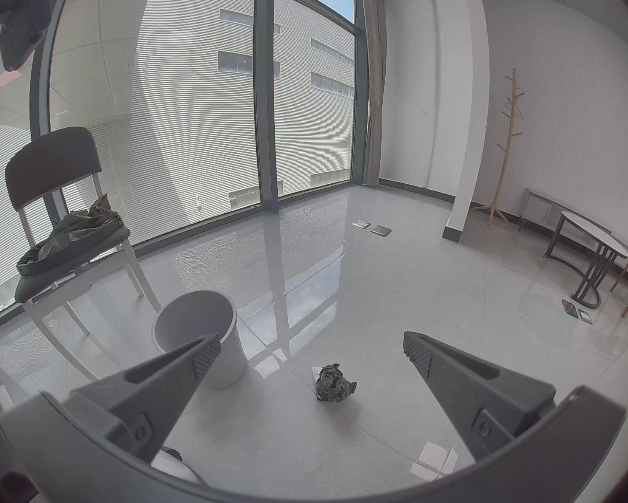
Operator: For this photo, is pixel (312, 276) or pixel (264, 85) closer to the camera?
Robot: Pixel (312, 276)
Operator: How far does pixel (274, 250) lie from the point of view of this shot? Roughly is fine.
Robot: Approximately 114 cm
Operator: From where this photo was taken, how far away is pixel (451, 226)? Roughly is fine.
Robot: Approximately 126 cm
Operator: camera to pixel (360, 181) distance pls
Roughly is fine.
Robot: Approximately 258 cm
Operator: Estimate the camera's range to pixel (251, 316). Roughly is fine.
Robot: Approximately 74 cm
